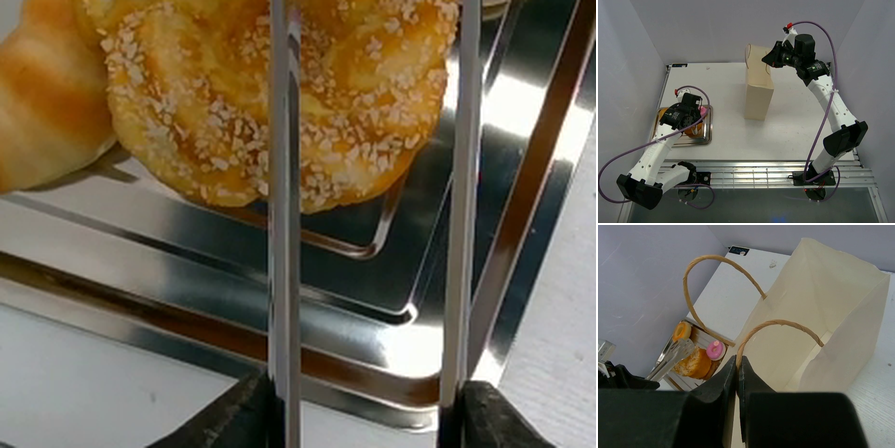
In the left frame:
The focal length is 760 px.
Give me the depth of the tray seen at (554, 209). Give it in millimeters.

301 mm, roughly.

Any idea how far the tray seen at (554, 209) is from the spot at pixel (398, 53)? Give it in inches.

My estimate is 4.4 in.

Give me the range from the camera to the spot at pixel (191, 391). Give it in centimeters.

Its depth is about 33.6 cm.

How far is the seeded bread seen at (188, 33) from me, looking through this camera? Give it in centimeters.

The depth is 25.1 cm.

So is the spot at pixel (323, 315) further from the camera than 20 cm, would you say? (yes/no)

yes

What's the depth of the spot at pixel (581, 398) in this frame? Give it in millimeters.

Around 312 mm.

